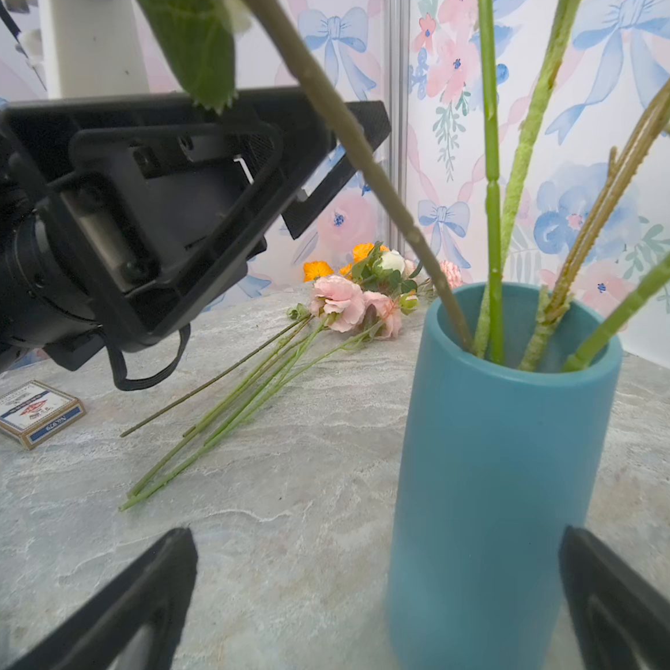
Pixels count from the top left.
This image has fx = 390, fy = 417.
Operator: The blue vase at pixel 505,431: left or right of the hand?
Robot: right
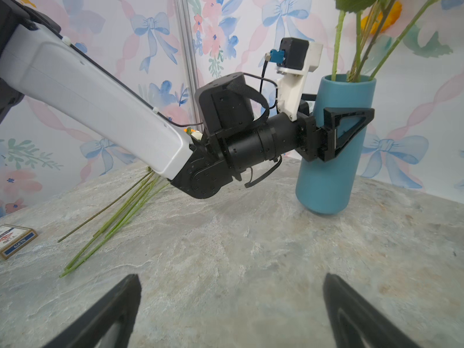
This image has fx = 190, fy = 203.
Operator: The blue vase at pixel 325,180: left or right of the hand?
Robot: right
